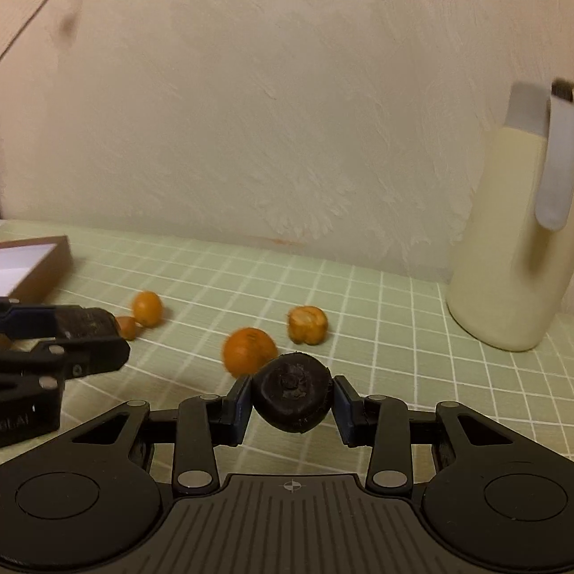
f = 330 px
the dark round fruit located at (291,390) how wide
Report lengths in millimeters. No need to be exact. 34mm
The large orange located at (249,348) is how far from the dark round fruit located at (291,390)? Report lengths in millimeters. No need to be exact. 113mm
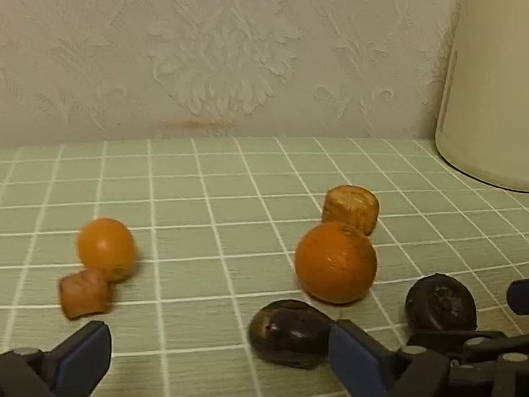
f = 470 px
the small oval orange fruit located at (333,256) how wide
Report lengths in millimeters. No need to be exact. 42mm
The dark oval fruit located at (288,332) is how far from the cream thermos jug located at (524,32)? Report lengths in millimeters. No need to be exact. 318mm
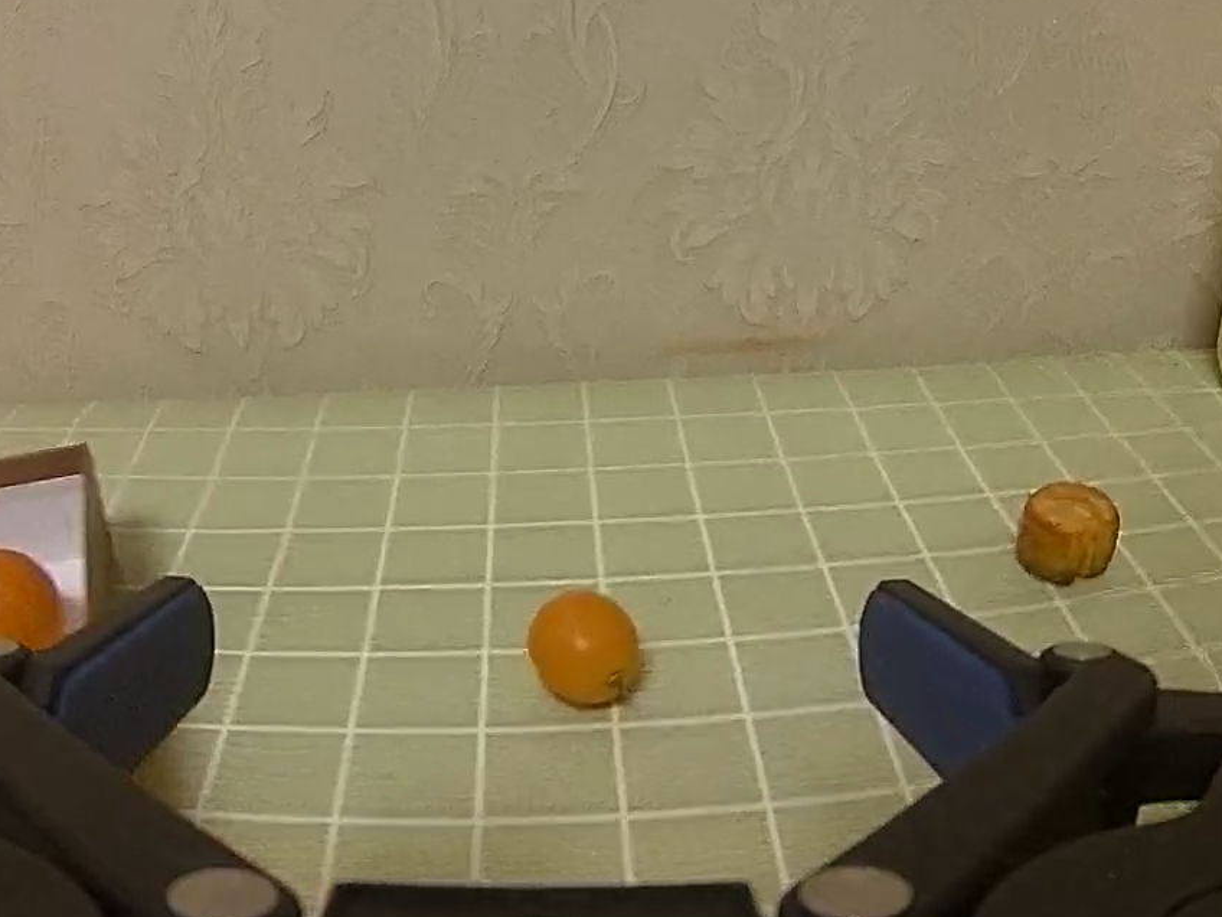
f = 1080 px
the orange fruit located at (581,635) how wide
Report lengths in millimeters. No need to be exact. 31mm
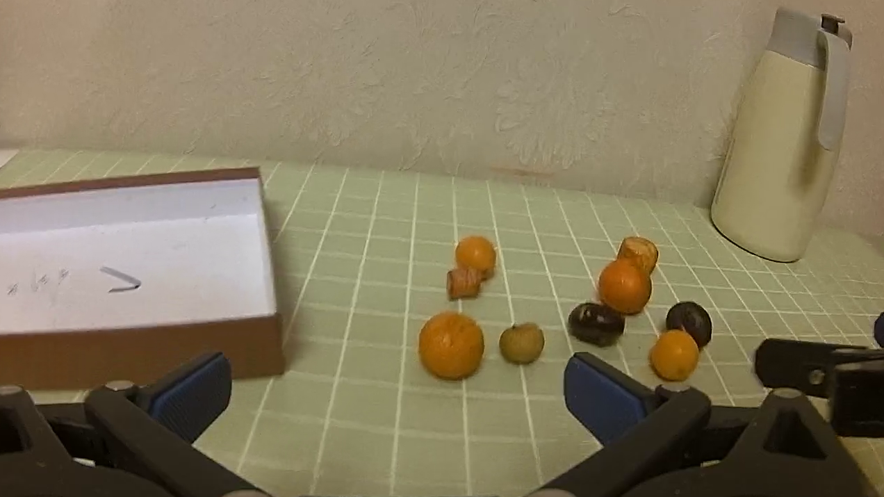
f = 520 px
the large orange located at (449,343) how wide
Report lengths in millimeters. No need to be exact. 39mm
